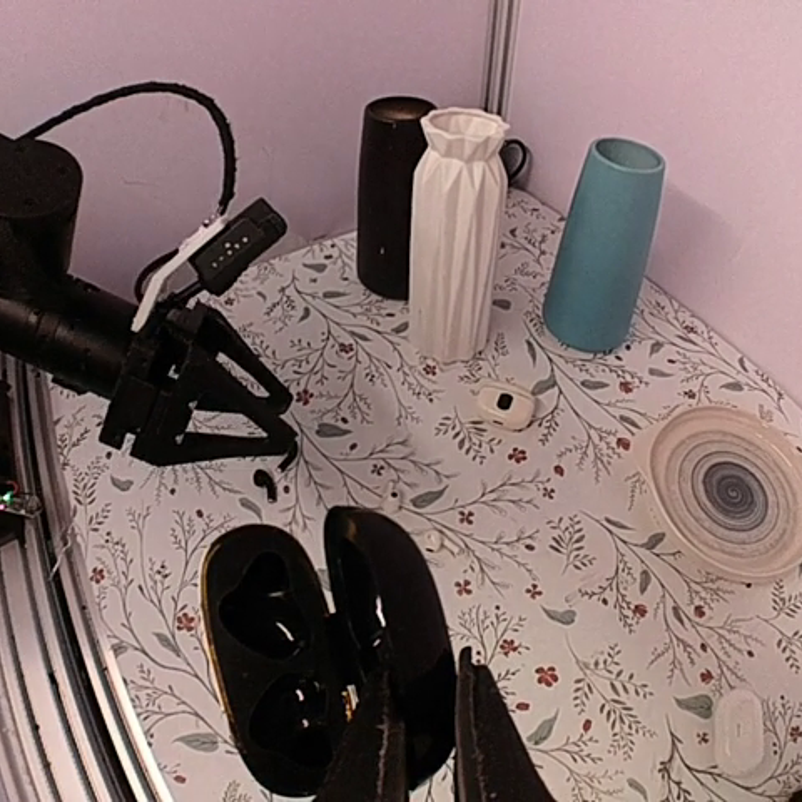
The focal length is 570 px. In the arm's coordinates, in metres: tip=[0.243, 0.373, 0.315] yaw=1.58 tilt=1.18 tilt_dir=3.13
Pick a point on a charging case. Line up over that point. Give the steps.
Charging case: at (313, 644)
Where the gripper would land: (431, 689)
Offset right in the picture ≈ -0.021 m
Offset up in the picture ≈ 0.007 m
Picture right, in the arm's axes = (cos(yaw), sin(yaw)) = (cos(1.58), sin(1.58)) = (-0.009, 1.000)
Picture up, in the arm's axes = (-sin(yaw), cos(yaw)) = (-1.000, -0.009)
Move = offset right × picture right + offset up × picture up = -0.021 × (-0.009, 1.000) + 0.007 × (-1.000, -0.009) = (-0.007, -0.021) m
Goal = tip + move = (0.243, 0.373) + (-0.007, -0.021) = (0.236, 0.352) m
Length of the move = √((-0.007)² + (-0.021)²) = 0.022 m
Lined up already (within 0.02 m)? 0.022 ≥ 0.02, so no
